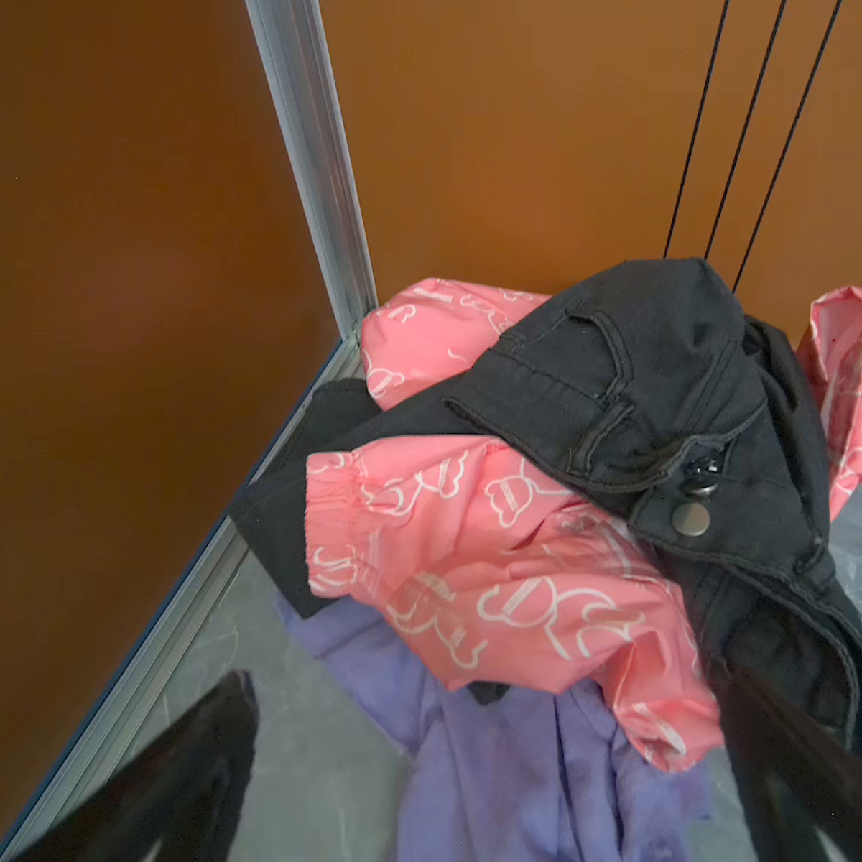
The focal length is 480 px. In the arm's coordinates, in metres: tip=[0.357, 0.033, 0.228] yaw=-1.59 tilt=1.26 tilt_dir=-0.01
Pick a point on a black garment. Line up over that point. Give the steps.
Black garment: pixel (646, 393)
Going straight down, the gripper lands at: (495, 841)
Offset right in the picture ≈ 0.090 m
Offset up in the picture ≈ 0.180 m
Picture right, in the arm's axes = (cos(yaw), sin(yaw)) = (cos(-1.59), sin(-1.59)) = (-0.019, -1.000)
Picture up, in the arm's axes = (-sin(yaw), cos(yaw)) = (1.000, -0.019)
Move = offset right · picture right + offset up · picture up = 0.090 · (-0.019, -1.000) + 0.180 · (1.000, -0.019) = (0.178, -0.093) m
Target = tip + move = (0.357, 0.033) + (0.178, -0.093) = (0.535, -0.060) m
Distance to move = √(0.178² + (-0.093)²) = 0.201 m
Lined up before moving (within 0.02 m)? 0.201 ≥ 0.02, so no
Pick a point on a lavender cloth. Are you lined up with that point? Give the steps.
Lavender cloth: pixel (531, 782)
Going straight down, the gripper lands at: (495, 841)
Offset right in the picture ≈ 0.019 m
Offset up in the picture ≈ 0.021 m
Picture right, in the arm's axes = (cos(yaw), sin(yaw)) = (cos(-1.59), sin(-1.59)) = (-0.019, -1.000)
Picture up, in the arm's axes = (-sin(yaw), cos(yaw)) = (1.000, -0.019)
Move = offset right · picture right + offset up · picture up = 0.019 · (-0.019, -1.000) + 0.021 · (1.000, -0.019) = (0.021, -0.019) m
Target = tip + move = (0.357, 0.033) + (0.021, -0.019) = (0.378, 0.014) m
Distance to move = √(0.021² + (-0.019)²) = 0.028 m
Lined up (within 0.02 m)? 0.028 ≥ 0.02, so no
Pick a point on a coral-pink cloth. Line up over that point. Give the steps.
Coral-pink cloth: pixel (512, 582)
Going straight down, the gripper lands at: (495, 841)
Offset right in the picture ≈ 0.008 m
Offset up in the picture ≈ 0.068 m
Picture right, in the arm's axes = (cos(yaw), sin(yaw)) = (cos(-1.59), sin(-1.59)) = (-0.019, -1.000)
Picture up, in the arm's axes = (-sin(yaw), cos(yaw)) = (1.000, -0.019)
Move = offset right · picture right + offset up · picture up = 0.008 · (-0.019, -1.000) + 0.068 · (1.000, -0.019) = (0.068, -0.009) m
Target = tip + move = (0.357, 0.033) + (0.068, -0.009) = (0.425, 0.024) m
Distance to move = √(0.068² + (-0.009)²) = 0.069 m
Lined up before moving (within 0.02 m)? 0.069 ≥ 0.02, so no
